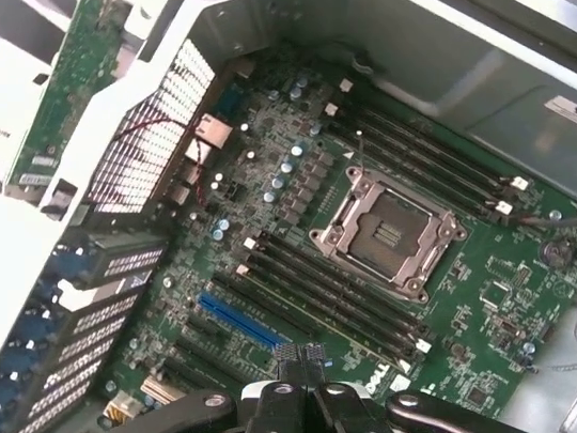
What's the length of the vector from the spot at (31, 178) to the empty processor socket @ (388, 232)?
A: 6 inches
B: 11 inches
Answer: B
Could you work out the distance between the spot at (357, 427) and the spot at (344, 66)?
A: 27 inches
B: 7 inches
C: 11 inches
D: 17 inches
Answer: C
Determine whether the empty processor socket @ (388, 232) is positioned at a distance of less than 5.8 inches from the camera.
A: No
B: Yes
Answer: A
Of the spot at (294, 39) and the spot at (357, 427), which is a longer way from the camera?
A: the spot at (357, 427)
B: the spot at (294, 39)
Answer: B
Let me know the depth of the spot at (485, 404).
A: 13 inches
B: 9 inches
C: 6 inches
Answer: A
